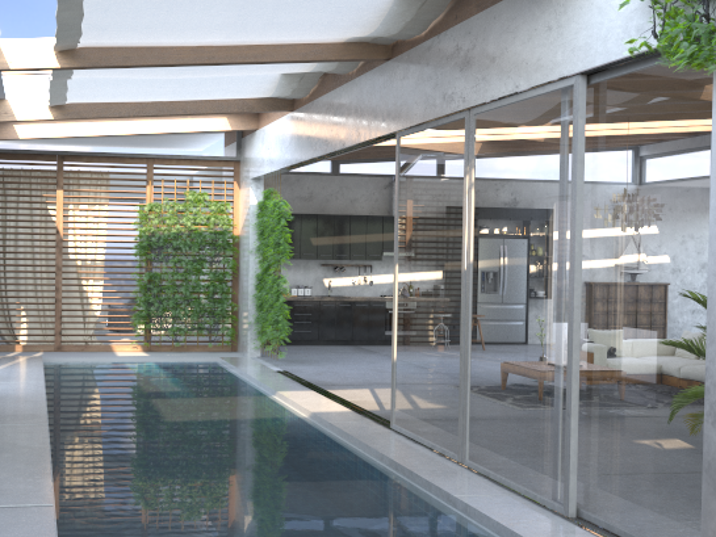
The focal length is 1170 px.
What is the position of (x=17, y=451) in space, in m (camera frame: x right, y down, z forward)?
(-2.67, 1.43, 8.97)

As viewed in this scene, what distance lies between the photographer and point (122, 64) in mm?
10304

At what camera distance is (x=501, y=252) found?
8.36 meters

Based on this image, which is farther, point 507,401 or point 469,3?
point 469,3

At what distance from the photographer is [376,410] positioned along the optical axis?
12.1 m

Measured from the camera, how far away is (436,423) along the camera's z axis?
960 cm

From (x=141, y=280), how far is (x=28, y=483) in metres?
10.6

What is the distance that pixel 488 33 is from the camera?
28.3ft

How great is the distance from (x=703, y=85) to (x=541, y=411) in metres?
2.51

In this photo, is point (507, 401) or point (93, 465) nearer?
point (507, 401)

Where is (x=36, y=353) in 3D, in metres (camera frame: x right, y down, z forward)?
(-4.94, 1.31, 17.58)

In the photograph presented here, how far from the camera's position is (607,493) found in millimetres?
6979

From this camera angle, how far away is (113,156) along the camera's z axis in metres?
18.2

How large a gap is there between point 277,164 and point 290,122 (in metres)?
0.92

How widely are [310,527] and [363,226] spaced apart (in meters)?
13.8

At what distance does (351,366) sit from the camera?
16.6 m

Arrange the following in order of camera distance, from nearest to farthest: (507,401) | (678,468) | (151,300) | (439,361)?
1. (678,468)
2. (507,401)
3. (439,361)
4. (151,300)

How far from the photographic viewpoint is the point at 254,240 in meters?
17.8

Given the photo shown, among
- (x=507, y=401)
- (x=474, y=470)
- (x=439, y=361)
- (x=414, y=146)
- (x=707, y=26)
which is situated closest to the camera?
(x=707, y=26)

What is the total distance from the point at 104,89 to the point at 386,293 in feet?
29.7

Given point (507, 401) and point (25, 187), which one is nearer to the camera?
point (507, 401)

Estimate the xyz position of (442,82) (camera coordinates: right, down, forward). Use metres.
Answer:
(0.68, -1.52, 9.56)

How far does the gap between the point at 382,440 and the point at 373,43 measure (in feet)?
12.1
